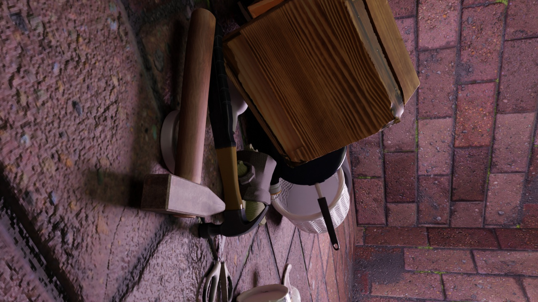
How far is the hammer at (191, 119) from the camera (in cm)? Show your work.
Edge pixels: (194, 10), (194, 217)
Actual size across the view ≈ 29.0 cm
Apparent size = 217 - 10 = 207 px
Focal length ≈ 390 px
Depth = focal length · actual size / apparent size = 390 · 29.0 / 207 = 54.6 cm
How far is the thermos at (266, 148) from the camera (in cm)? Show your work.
Edge pixels: (245, 110), (280, 192)
Actual size across the view ≈ 19.9 cm
Apparent size = √((280 - 245)² + (192 - 110)²) = 89 px
Depth = focal length · actual size / apparent size = 390 · 19.9 / 89 = 87.2 cm
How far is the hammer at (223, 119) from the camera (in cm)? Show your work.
Edge pixels: (217, 24), (202, 237)
Actual size across the view ≈ 33.4 cm
Apparent size = √((217 - 202)² + (237 - 24)²) = 214 px
Depth = focal length · actual size / apparent size = 390 · 33.4 / 214 = 60.9 cm
